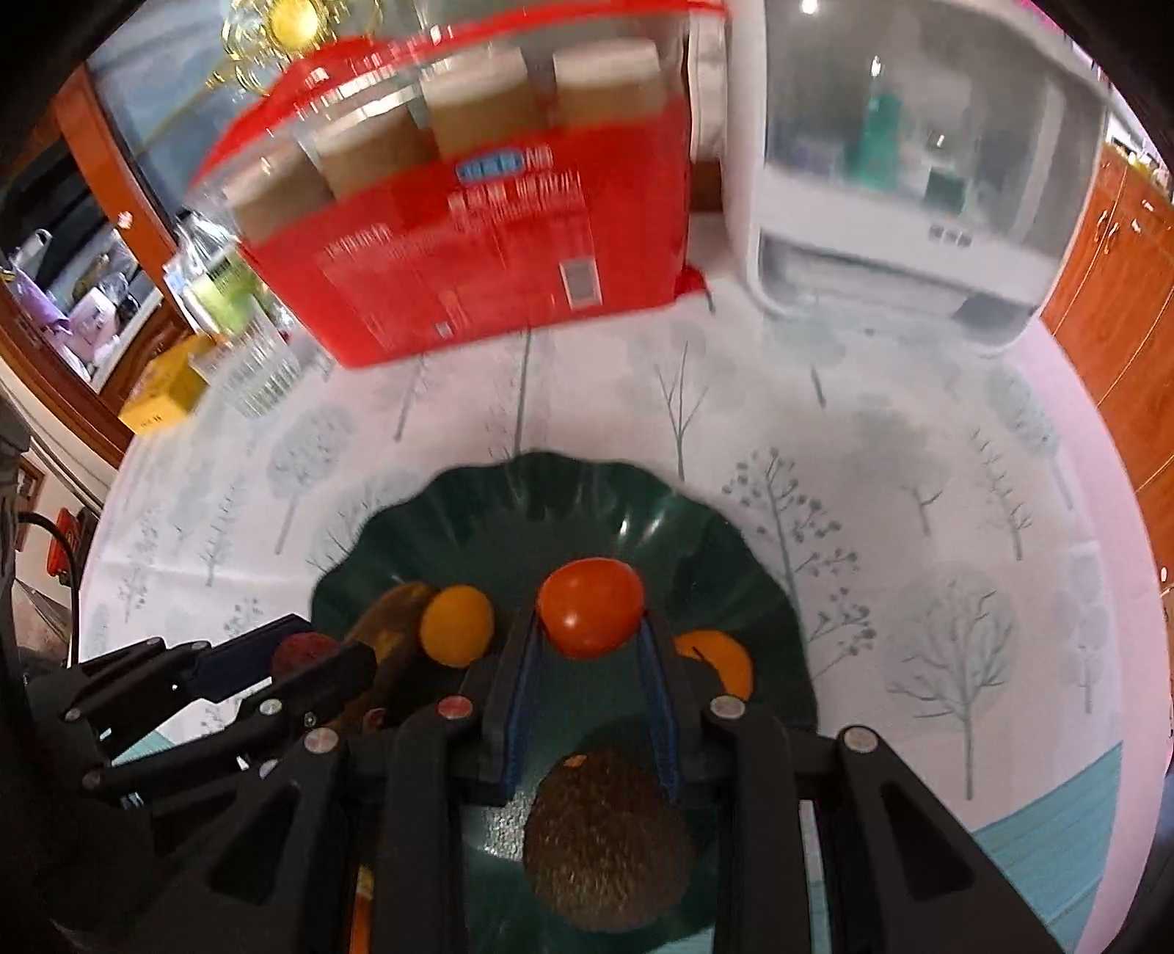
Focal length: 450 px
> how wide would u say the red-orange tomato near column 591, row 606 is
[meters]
0.028
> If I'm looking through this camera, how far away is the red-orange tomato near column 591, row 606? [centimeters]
11.0
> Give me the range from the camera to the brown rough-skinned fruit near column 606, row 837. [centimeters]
10.9
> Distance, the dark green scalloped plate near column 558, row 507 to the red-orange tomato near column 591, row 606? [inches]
4.1
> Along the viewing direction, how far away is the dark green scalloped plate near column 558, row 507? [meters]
0.211
